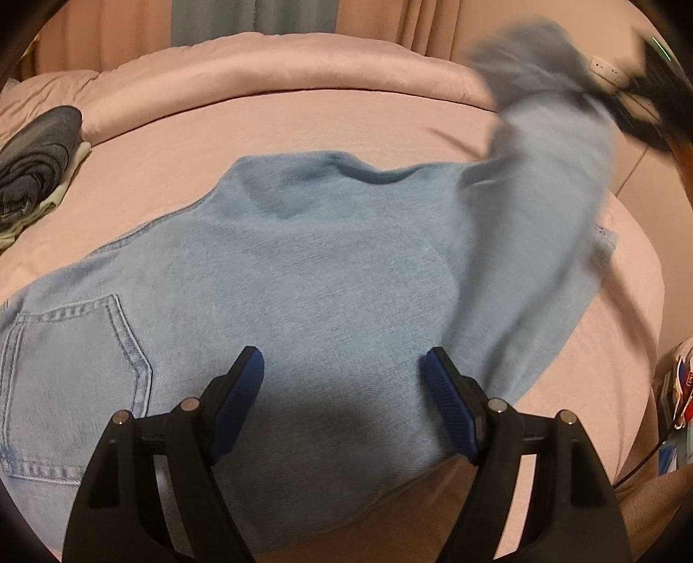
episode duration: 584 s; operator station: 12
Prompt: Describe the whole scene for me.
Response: A light blue denim garment lies spread over a bed with pink bedding, and part of it is being lifted by a blurred dark tool at the upper right. Dark gripper fingers with blue pads reach in from the bottom of the view. Folded or rolled clothes sit on the left side of the bed, and curtains hang behind it.

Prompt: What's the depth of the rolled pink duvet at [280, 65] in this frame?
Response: roughly 33.2 centimetres

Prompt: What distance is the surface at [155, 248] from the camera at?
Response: roughly 13.9 centimetres

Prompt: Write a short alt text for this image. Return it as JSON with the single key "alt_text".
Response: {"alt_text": "Gripper camera view of light blue denim spread on a pink bed, with one part lifted up at the right"}

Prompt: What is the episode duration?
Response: 584 s

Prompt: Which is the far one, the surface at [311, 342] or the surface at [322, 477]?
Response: the surface at [311, 342]

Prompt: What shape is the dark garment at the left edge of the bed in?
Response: A rolled-up bundle

